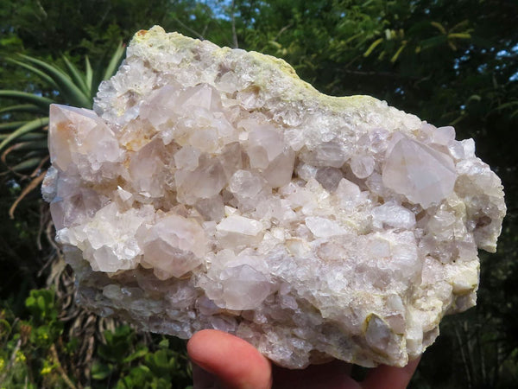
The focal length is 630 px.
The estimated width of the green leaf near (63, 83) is 5 centimeters.
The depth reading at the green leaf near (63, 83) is 197 centimeters.
